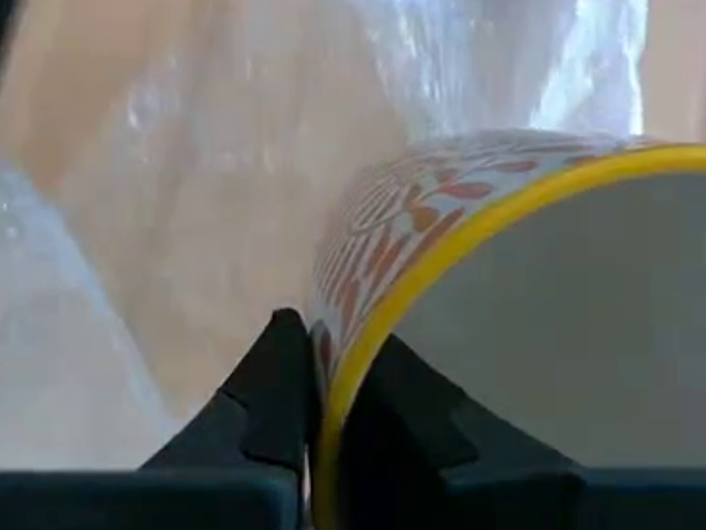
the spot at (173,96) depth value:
205mm.
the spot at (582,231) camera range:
113mm.
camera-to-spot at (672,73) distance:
248mm.
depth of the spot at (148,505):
34mm.
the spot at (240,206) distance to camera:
209mm.
